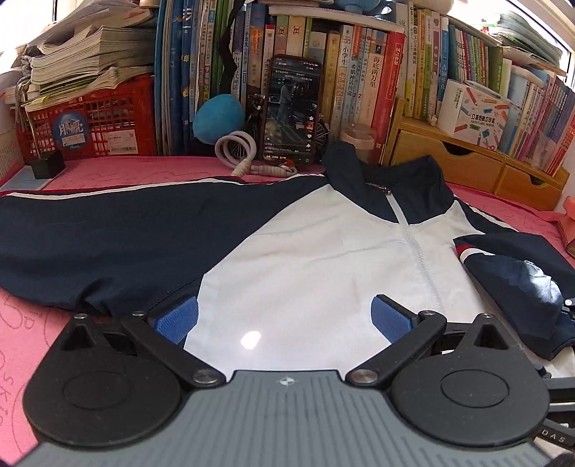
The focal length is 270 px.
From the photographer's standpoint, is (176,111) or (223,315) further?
(176,111)

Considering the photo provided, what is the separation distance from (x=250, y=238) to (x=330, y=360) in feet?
0.429

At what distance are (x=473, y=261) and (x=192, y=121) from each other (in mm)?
412

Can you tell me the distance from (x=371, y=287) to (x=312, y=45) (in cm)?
36.2

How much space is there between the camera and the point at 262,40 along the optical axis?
0.315 metres

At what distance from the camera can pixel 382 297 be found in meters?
0.127

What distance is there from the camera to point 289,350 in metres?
0.168

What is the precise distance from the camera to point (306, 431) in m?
0.042

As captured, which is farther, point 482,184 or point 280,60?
point 482,184

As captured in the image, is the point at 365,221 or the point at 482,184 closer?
the point at 365,221

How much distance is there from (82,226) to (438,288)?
0.375m

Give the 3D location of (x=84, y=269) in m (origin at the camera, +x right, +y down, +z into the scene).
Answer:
(-0.191, 0.035, 0.200)

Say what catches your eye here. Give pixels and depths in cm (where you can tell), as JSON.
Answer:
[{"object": "propped phone", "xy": [291, 108], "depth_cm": 34.6}, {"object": "pink cloth", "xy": [22, 323]}, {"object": "white coiled cable", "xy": [235, 144]}]

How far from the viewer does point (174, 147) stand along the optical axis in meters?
0.381

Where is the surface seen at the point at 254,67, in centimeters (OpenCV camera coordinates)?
(-4.8, -24.5, 34.1)

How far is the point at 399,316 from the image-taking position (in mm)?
105

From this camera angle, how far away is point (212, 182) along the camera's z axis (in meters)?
0.288

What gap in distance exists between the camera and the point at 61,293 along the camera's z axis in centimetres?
15.4
